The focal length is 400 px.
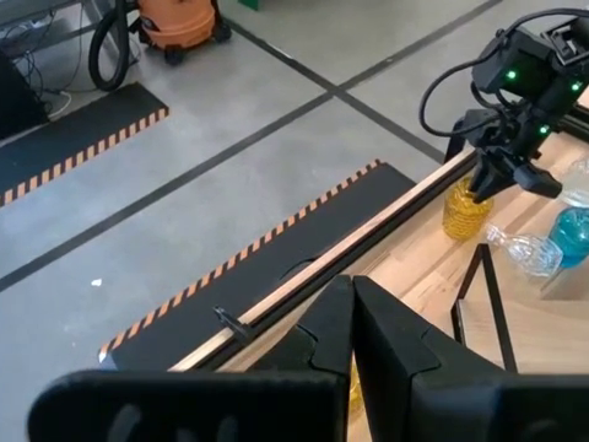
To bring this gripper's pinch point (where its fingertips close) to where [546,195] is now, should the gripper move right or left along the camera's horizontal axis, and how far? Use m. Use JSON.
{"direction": "right", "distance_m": 0.309}

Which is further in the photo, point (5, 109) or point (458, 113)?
point (5, 109)

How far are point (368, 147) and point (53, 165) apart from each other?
1.717 meters

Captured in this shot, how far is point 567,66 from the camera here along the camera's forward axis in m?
0.432

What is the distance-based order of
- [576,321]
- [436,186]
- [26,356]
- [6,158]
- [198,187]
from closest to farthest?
1. [576,321]
2. [436,186]
3. [26,356]
4. [198,187]
5. [6,158]

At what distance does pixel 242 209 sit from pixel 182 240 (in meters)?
0.305

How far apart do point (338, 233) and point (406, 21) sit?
6.497 ft

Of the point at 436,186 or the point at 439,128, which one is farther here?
the point at 439,128

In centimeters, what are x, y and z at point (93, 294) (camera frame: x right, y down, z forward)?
(-83.5, 30.5, 170.1)

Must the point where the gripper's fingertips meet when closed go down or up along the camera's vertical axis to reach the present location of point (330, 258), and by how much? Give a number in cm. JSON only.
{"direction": "down", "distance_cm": 4.0}

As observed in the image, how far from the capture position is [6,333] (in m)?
1.637

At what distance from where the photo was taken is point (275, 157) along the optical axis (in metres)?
2.098

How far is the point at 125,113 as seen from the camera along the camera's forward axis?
2.488m

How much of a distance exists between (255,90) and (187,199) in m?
0.928

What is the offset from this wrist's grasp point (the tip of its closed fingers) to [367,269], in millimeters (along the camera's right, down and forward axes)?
(102, 58, 529)

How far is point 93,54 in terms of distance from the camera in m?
2.624

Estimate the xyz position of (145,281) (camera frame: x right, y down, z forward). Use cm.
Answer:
(-62.5, 25.6, 171.0)

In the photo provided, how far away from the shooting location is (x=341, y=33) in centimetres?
282.9

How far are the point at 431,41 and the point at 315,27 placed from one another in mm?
839

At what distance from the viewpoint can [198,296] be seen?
1.622m

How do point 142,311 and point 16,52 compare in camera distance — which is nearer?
point 142,311

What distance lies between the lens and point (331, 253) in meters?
0.645

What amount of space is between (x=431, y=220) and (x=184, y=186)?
1579mm

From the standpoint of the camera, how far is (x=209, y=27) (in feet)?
9.283

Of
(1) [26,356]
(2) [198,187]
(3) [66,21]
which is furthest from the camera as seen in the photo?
(3) [66,21]

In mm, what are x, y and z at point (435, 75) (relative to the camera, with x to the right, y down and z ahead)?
(867, -897, 2401)

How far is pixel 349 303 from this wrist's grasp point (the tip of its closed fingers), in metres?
0.025
